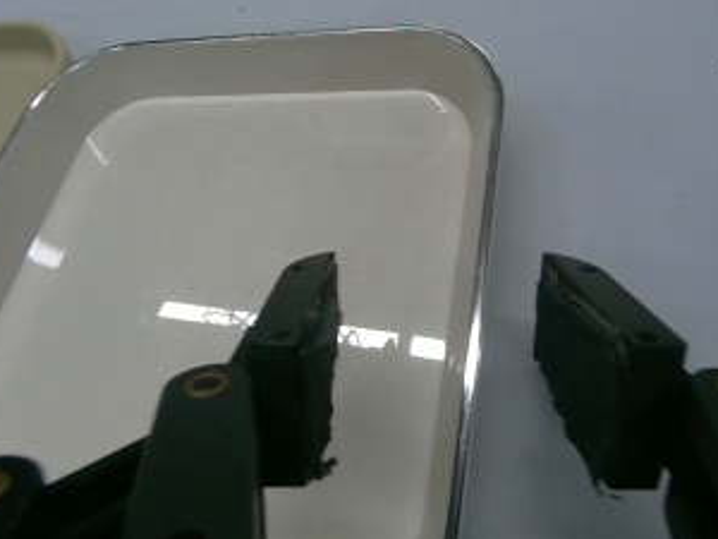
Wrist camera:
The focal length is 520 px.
What depth would a depth sensor at the camera report for the spot at pixel column 618, row 305 (millimeters)? Digits only.
=> 75
I need the actual distance from the spot at pixel column 84, row 80 to the spot at pixel column 618, row 305, not the on-screen one. (Unit: millimeters) Digits only.
=> 181
From where this photo was taken, how far away is the spot at pixel column 716, row 437 (millimeters)? Digits only.
=> 55
From this vantage point, how far off is the spot at pixel column 503, row 183 (millimeters)? Digits only.
=> 139
which one is more distant the spot at pixel column 702, row 17 or the spot at pixel column 520, row 427
=> spot at pixel column 702, row 17
Estimate the distance that separates the spot at pixel column 503, row 183 and the spot at pixel column 716, row 437. (Unit: millimeters) Digits only.
=> 94
Find the distance between the spot at pixel column 422, row 89 and the camera. (Unit: millimeters) Digits only.
=> 155
What distance is the spot at pixel column 84, row 80 from the camera at (millimeters)? Digits only.
=> 180
